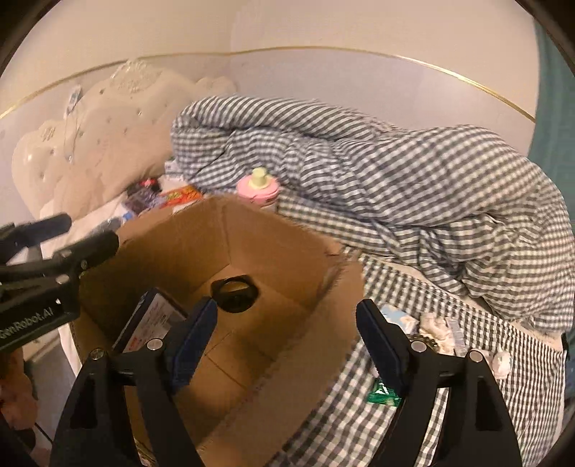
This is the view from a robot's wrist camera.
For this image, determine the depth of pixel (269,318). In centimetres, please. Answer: Depth: 32.8 centimetres.
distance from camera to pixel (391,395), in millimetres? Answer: The depth is 227 millimetres.
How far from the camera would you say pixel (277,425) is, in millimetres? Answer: 141 millimetres from the camera.
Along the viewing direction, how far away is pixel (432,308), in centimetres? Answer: The camera is 35.3 centimetres from pixel (432,308).
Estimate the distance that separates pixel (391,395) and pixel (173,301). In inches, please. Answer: About 13.2 inches.
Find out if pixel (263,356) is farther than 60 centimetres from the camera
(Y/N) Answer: N
